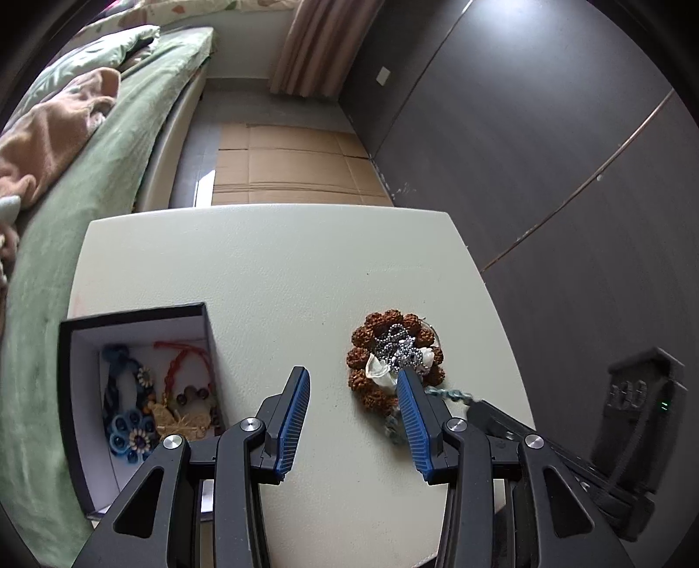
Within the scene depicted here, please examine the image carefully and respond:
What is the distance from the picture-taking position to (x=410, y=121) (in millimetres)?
845

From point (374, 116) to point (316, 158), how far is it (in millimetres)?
379

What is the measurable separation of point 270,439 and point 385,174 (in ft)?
3.77

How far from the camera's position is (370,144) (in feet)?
3.65

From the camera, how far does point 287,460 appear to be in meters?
0.07

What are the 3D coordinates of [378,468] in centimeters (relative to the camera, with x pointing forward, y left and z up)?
(17.6, -2.1, -12.5)

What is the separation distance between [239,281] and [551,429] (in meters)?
0.74

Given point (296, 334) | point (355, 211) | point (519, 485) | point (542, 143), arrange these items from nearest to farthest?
point (519, 485) < point (296, 334) < point (355, 211) < point (542, 143)

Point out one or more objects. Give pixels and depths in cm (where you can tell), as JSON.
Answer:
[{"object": "floor", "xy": [288, 166], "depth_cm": 93.0}, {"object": "black jewelry box", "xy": [65, 393]}, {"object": "silver ball chain", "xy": [395, 347]}, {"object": "green bed", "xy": [88, 184]}, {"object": "blue flower bracelet", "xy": [127, 432]}, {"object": "red cord bracelet", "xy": [179, 362]}]

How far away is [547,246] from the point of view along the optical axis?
1.622 feet

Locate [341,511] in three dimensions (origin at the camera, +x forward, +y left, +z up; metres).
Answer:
(0.151, 0.007, -0.150)

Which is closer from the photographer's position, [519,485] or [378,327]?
[519,485]

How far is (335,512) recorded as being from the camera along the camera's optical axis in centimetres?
15.0

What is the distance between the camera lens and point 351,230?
0.27 meters

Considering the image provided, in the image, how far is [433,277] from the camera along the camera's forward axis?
0.918ft

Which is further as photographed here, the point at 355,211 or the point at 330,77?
the point at 330,77

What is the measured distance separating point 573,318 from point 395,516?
56.3 centimetres

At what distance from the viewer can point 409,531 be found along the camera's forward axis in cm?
15.4
